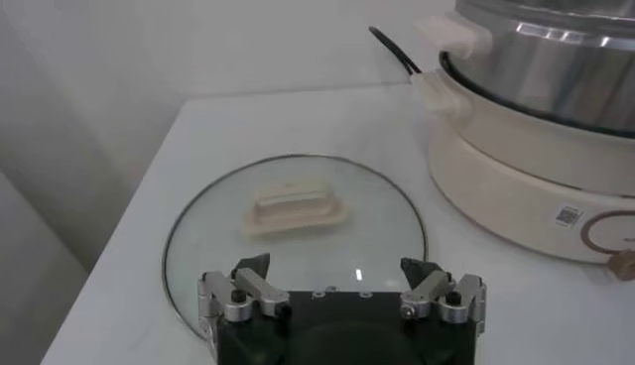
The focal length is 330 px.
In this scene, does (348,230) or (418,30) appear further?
(348,230)

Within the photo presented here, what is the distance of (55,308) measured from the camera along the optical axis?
24.79 inches

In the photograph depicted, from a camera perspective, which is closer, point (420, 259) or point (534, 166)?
point (534, 166)

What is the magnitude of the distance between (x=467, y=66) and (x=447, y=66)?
0.125 feet

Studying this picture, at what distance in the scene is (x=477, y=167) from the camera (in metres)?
0.34

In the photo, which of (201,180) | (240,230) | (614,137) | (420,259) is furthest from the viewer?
(201,180)

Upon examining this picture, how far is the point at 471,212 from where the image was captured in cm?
36.3

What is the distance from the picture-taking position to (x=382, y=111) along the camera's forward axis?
1.872 ft

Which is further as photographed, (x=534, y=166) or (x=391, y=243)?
(x=391, y=243)

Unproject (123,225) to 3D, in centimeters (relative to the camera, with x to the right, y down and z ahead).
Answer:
(-23.2, 4.9, 38.5)

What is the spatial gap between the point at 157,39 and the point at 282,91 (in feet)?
0.76

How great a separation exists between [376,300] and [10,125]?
0.81 meters

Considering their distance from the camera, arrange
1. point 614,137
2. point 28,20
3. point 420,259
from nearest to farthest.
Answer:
point 614,137
point 420,259
point 28,20

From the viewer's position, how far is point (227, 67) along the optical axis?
601 millimetres

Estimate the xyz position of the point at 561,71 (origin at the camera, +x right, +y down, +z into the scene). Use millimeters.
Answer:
(181, -84, 242)

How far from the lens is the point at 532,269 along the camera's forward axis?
0.33 m

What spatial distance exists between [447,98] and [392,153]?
0.16 metres

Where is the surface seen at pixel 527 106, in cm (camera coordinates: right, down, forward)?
(17.3, -6.4, 27.0)

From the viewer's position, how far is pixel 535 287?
0.31m

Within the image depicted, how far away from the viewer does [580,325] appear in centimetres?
28.1

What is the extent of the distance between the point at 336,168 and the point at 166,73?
1.264ft

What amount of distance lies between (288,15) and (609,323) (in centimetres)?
58.0

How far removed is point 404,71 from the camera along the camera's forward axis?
639 millimetres
